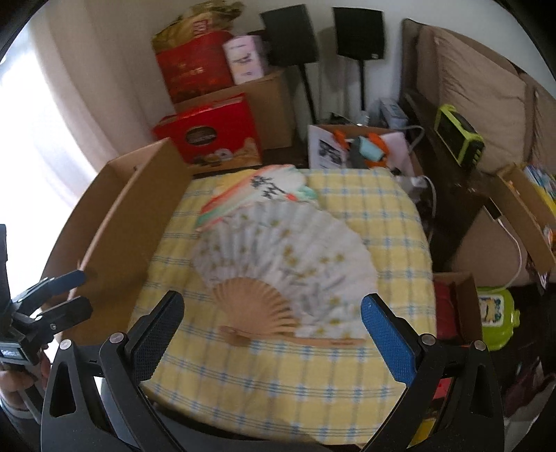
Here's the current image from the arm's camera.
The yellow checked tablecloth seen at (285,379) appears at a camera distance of 18.5 centimetres.
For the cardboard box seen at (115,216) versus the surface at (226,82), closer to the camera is the cardboard box seen at (115,216).
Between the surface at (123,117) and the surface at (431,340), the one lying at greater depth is the surface at (123,117).
